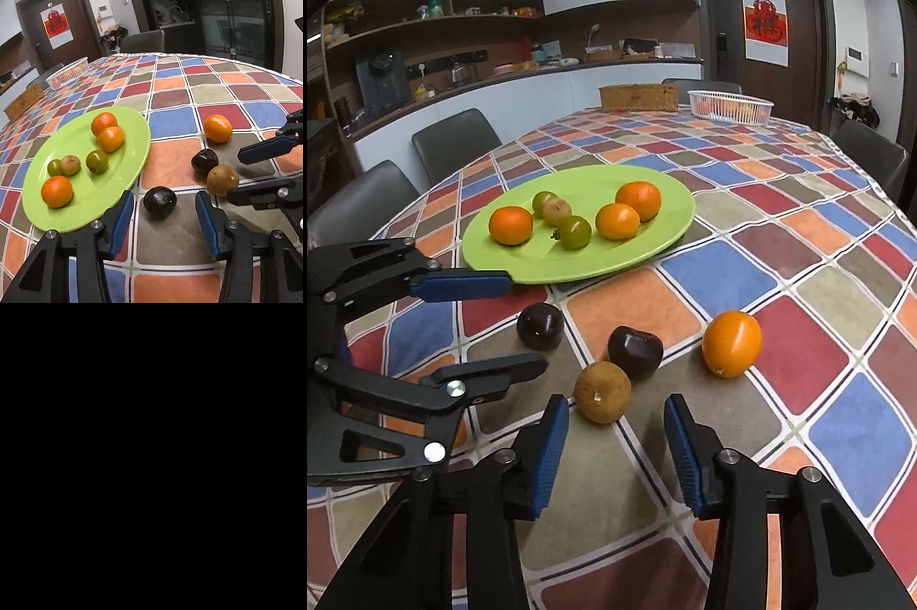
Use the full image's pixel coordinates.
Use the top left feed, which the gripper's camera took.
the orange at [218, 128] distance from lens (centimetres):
17
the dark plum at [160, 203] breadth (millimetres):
27
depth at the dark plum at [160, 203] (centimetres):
13
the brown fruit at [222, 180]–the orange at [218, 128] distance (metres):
0.07
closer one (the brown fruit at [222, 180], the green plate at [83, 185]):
brown fruit
